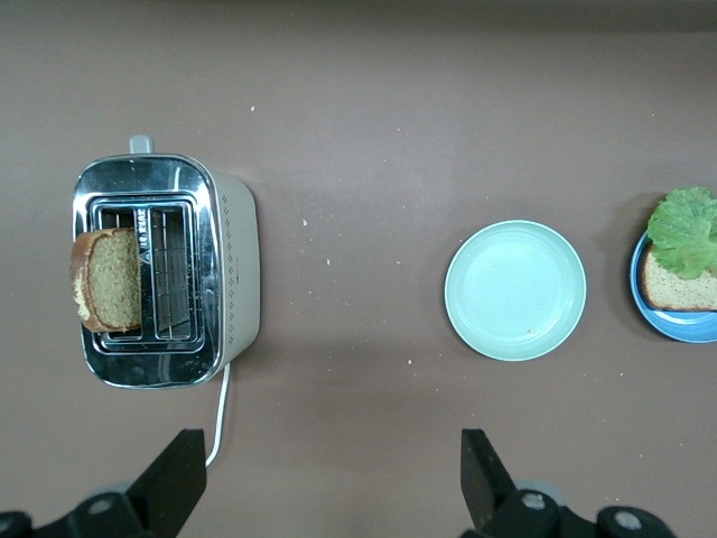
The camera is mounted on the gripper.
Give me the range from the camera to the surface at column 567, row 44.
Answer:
around 60.3 cm
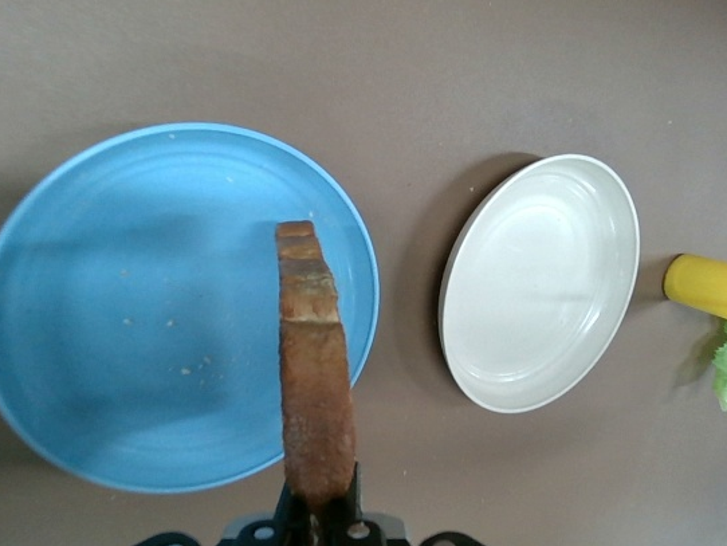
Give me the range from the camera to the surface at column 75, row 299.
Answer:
around 24.8 cm
